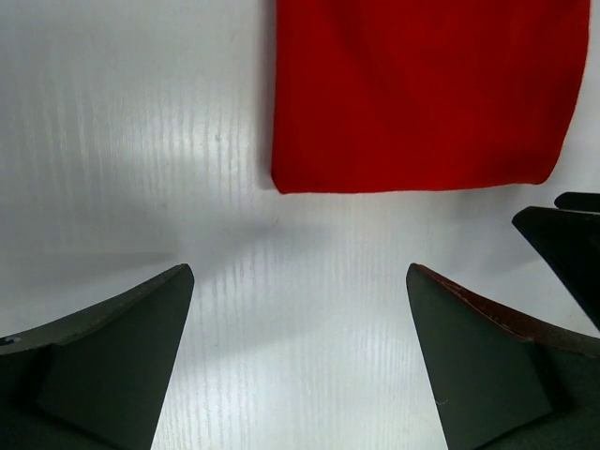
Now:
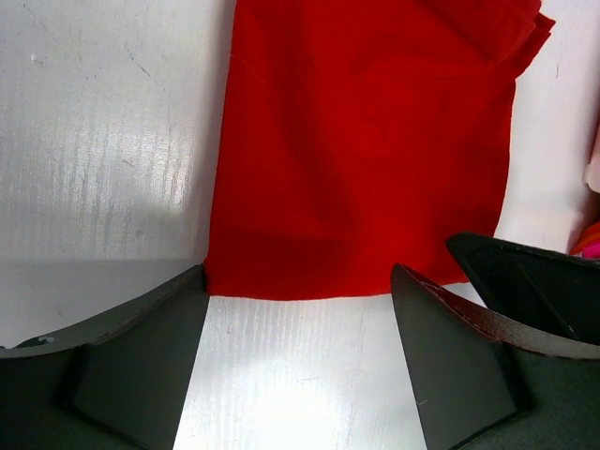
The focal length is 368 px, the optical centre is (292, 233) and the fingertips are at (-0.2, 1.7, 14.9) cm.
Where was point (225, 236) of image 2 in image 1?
[288, 137]
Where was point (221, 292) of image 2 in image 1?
[289, 190]
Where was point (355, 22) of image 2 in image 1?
out of view
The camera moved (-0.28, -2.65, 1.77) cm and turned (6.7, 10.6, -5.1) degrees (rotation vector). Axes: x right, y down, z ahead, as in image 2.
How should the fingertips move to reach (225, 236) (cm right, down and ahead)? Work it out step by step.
In image 1: (288, 137)
Lens distortion: small
Corrected for the turn = (288, 137) rotated by (-6.7, -10.6, 5.1) degrees = (227, 178)
Disparity in y = 178 - 236 = -58 px
Pixels from centre = 178 - 233 = -55 px
Depth = (focal length * move down - pixels from centre * move ahead) / disparity = (368 * (-2.65) - (-55) * 1.77) / (-58) = (-975.2 - (-97.35)) / (-58) = -877.85 / (-58) = 15.1 cm
Right of the camera = (x - centre x) * depth / focal length = (225 - 292) * 15.1 / 368 = -2.7 cm
Down from the camera = (y - centre y) * depth / focal length = (236 - 233) * 15.1 / 368 = 0.1 cm
Offset = (right, down, depth) - fingertips = (-2.7, 0.1, 15.1) - (-0.2, 1.7, 14.9) = (-2.5, -1.6, 0.2) cm
Is that point where the fingertips would close? maybe
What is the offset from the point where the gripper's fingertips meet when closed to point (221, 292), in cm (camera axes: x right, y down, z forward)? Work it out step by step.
In image 1: (289, 190)
Lens distortion: small
Corrected for the turn = (289, 190) rotated by (-6.7, -10.6, 5.1) degrees = (222, 230)
Disparity in y = 230 - 292 = -62 px
Pixels from centre = 230 - 233 = -3 px
Depth = (focal length * move down - pixels from centre * move ahead) / disparity = (368 * (-2.65) - (-3) * 1.77) / (-62) = (-975.2 - (-5.31)) / (-62) = -969.89 / (-62) = 15.6 cm
Right of the camera = (x - centre x) * depth / focal length = (221 - 292) * 15.6 / 368 = -3.0 cm
Down from the camera = (y - centre y) * depth / focal length = (292 - 233) * 15.6 / 368 = 2.5 cm
Offset = (right, down, depth) - fingertips = (-3.0, 2.5, 15.6) - (-0.2, 1.7, 14.9) = (-2.8, 0.8, 0.7) cm
Is that point where the fingertips would close? maybe
